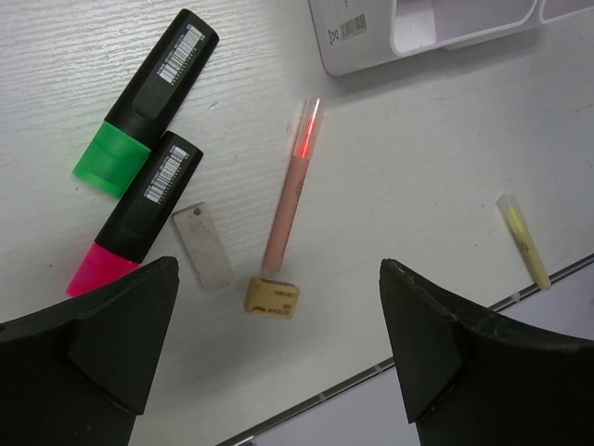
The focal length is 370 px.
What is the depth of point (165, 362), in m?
0.235
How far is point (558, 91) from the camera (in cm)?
31.4
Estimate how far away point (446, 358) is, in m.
0.085
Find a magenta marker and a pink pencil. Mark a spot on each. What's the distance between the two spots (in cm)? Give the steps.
Magenta marker: pixel (124, 241), depth ~ 19.5 cm
Pink pencil: pixel (312, 111), depth ~ 22.9 cm
Offset across the image ~ 13.0 cm
Depth offset = 22.9 - 19.5 = 3.4 cm
Total distance = sqrt(offset across the image**2 + depth offset**2) = sqrt(13.0**2 + 3.4**2) = 13.4 cm
